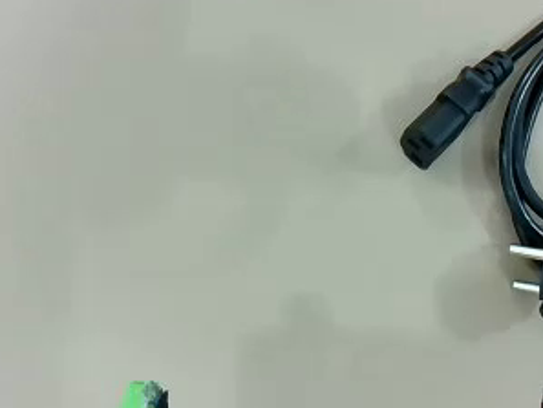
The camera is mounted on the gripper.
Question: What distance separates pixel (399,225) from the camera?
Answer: ~26.1 centimeters

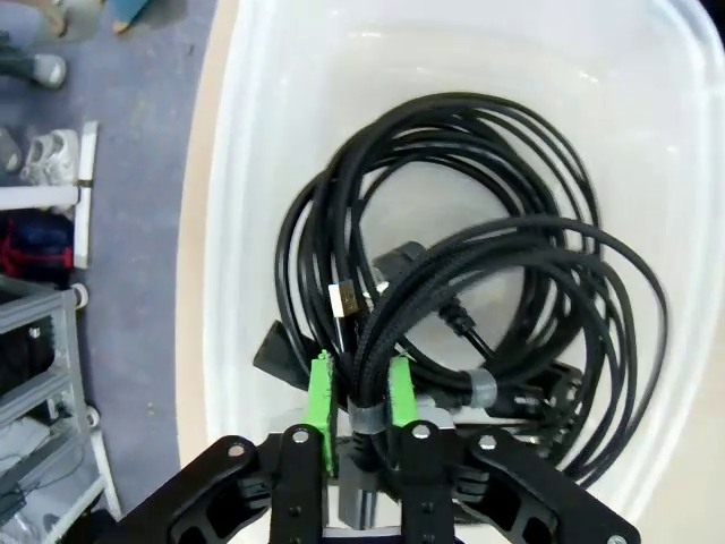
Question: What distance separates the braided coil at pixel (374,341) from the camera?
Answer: ~13.9 centimeters

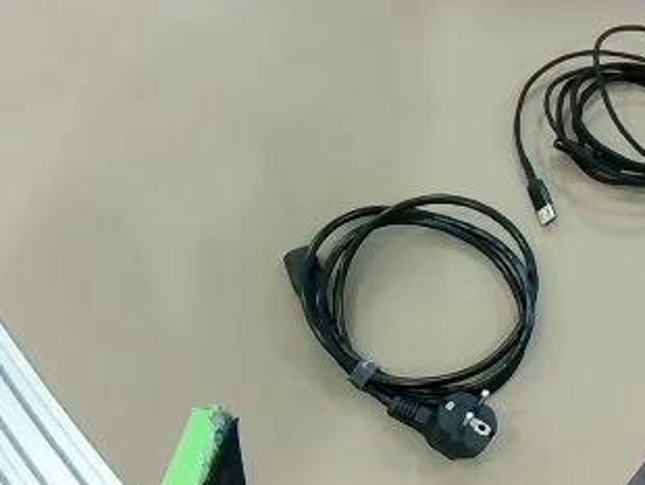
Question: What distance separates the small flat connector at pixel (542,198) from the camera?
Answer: ~52.5 centimeters

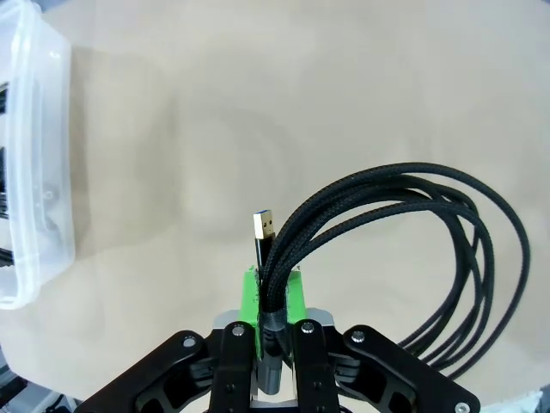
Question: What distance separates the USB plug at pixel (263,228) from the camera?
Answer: ~15.8 centimeters

